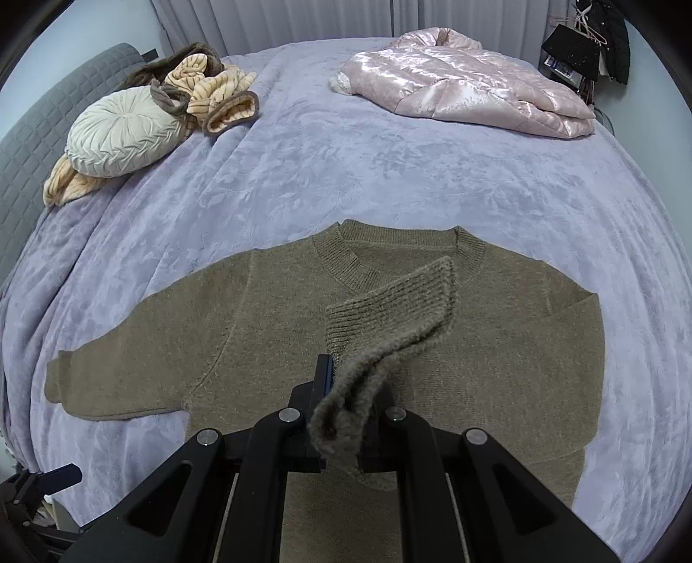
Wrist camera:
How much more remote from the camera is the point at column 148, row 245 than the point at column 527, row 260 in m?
About 0.104 m.

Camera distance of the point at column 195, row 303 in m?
About 0.271 m.

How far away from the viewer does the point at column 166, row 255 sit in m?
About 0.309 m.

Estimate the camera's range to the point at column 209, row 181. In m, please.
About 0.372 m.

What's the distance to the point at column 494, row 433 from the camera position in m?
About 0.181 m.

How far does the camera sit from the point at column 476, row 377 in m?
About 0.207 m.

